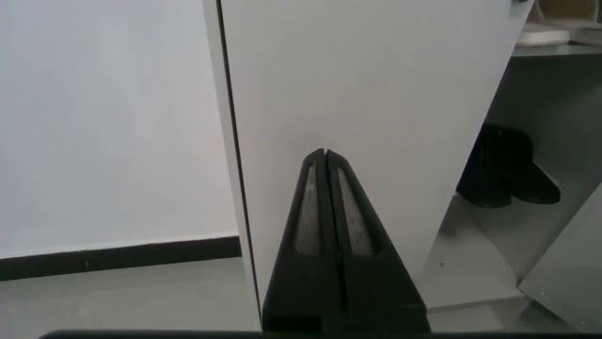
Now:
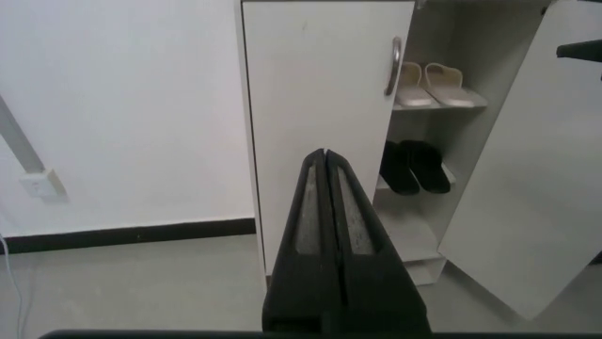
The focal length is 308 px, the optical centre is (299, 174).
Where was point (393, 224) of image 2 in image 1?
[444, 246]
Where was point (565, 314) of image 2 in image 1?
out of view
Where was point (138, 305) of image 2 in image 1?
out of view
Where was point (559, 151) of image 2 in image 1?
out of view
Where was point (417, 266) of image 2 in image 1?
[477, 305]
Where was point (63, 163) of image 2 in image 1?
out of view
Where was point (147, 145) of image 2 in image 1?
[81, 132]
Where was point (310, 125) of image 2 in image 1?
[352, 77]
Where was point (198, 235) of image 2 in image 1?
[171, 260]
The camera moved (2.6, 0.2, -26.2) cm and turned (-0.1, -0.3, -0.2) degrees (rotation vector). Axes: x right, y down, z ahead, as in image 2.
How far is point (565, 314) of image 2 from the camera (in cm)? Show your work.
In image 1: out of view, so can't triangulate
Depth ≈ 84.1 cm
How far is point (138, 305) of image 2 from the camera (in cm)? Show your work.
In image 1: out of view, so can't triangulate
Depth ≈ 80.1 cm
